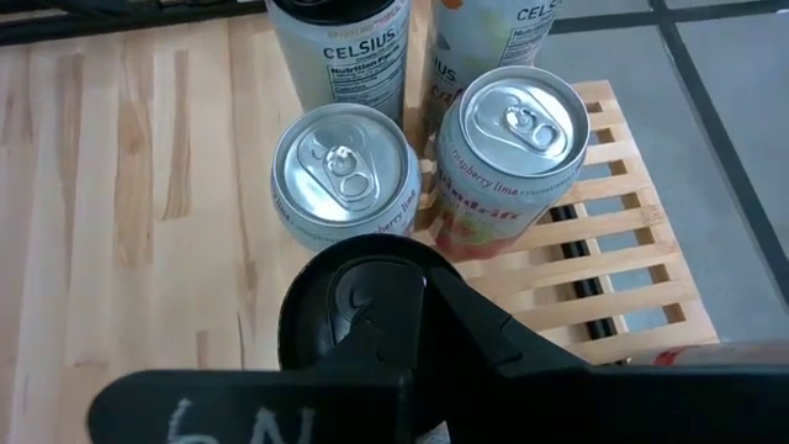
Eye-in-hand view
Starting at the black-topped can at pixel [340, 36] in the picture, which direction, left or right, leads horizontally to the tall white can at pixel [486, 36]? -> right
With image x growing to the right, if the target is the lid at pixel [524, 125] and the gripper is at the black-topped can at pixel [340, 36], is the error (target x minus gripper x) negative or positive? -> positive
Printing this photo line by line beginning at the top, would the lid start printing later than the black-topped can at pixel [340, 36]? -> yes
If y grows downward from the top of the photo, does the lid have a bigger y than the black-topped can at pixel [340, 36]? -> yes
Pulling the lid to centre it in the picture: is the leading edge its left or right side? -> left
